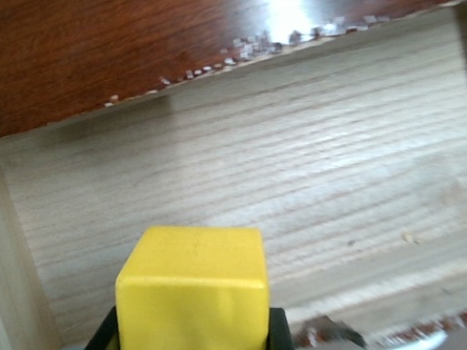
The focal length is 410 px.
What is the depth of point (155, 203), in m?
0.26
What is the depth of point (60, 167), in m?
0.25
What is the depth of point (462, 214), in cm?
26.5
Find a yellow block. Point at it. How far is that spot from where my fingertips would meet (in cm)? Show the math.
Where the fingertips would meet: pixel (199, 330), depth ≈ 16.4 cm
Yellow block: pixel (193, 285), depth ≈ 13.1 cm
Forward = object depth − fingertip depth = 13.1 − 16.4 = -3.3 cm
Right of the fingertips ≈ 0.0 cm
Down from the fingertips ≈ -2.6 cm
Total distance = √(forward² + right² + down²) = √((-3.3)² + 0.0² + (-2.6)²) = 4.2 cm
